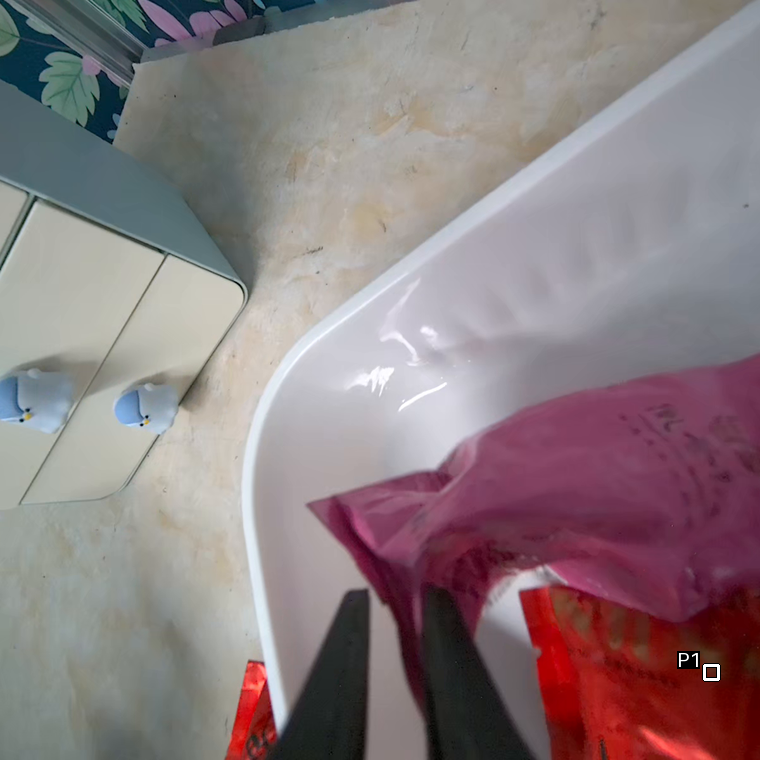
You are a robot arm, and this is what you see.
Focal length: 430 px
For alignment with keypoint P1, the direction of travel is right.
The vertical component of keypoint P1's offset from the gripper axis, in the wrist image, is 0.5 in down.
